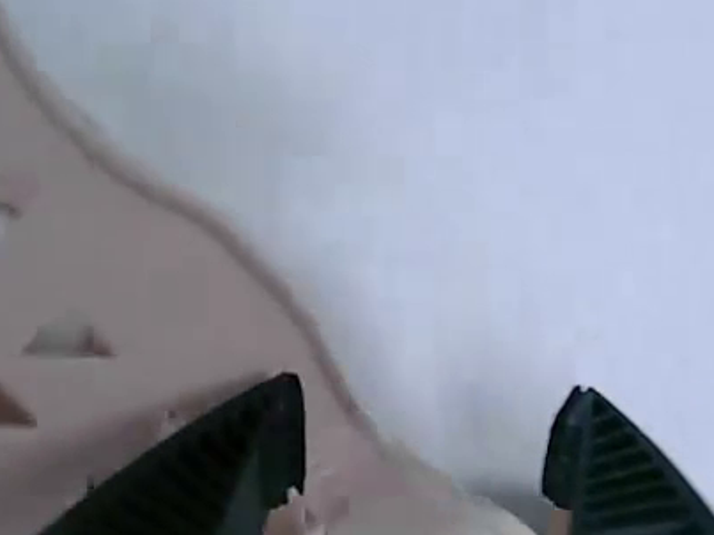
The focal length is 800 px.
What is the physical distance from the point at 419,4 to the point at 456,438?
0.114m

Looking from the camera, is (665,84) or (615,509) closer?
(615,509)

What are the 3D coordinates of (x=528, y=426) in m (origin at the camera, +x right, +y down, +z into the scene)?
(0.045, 0.042, 0.213)

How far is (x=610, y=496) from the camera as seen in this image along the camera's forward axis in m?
0.102

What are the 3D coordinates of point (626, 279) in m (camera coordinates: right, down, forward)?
(0.072, 0.003, 0.217)

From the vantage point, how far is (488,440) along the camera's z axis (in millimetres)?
211

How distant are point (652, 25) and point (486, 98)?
5.1cm

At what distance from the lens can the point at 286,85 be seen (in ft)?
0.669

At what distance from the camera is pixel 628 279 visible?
0.217m

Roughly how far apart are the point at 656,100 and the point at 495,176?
0.049 metres

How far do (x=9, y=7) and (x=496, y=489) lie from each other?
17.3 centimetres

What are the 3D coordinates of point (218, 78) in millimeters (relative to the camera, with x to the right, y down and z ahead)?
(-35, -48, 201)

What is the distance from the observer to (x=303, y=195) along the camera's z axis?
0.204 meters

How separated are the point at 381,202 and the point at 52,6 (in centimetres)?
9.5

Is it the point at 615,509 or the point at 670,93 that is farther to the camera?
the point at 670,93

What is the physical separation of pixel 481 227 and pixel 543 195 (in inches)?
0.75

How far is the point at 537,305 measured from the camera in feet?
0.700

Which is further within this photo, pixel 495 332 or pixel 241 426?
pixel 495 332

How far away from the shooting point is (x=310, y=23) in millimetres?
205

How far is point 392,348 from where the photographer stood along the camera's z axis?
0.207m

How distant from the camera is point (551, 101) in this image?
214 millimetres
